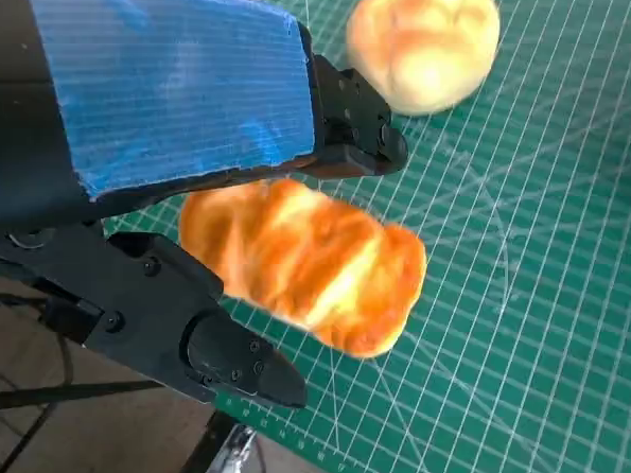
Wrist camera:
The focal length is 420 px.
- What depth does the camera see point (531, 140) at in inches?
- 8.4 inches or so.
- What depth would a depth sensor at the camera report for the bun at pixel (423, 38) in inches?
- About 7.7 inches from the camera.
- If I'm looking through this camera, how far away is point (287, 440) in inches?
- It's 7.3 inches away.
- What depth does the camera see point (405, 402) at in inches?
- 7.2 inches.
- distance camera point (616, 463)
Answer in inches.
- Roughly 6.4 inches.
- distance from camera to point (590, 172) in inches?
- That's 8.0 inches.
- Calculate the distance from the bun at pixel (423, 38) to point (531, 140). Answer in inches.
- Around 3.1 inches, point to point.
- How far off is point (378, 380) from whoever took this picture in inches?
- The depth is 7.4 inches.
